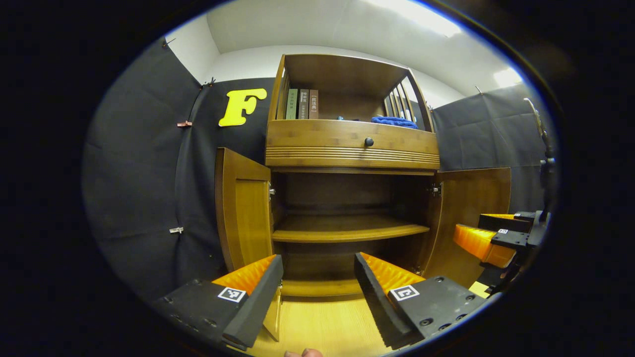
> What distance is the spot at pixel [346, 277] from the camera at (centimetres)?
~60 centimetres.
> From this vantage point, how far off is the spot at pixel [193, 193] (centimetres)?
~75 centimetres.
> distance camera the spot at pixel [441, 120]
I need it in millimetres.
~1005 millimetres.
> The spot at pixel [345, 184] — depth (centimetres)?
~81 centimetres.
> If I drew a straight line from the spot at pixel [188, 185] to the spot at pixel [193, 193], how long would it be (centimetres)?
~7 centimetres.
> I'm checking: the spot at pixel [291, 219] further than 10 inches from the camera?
Yes.
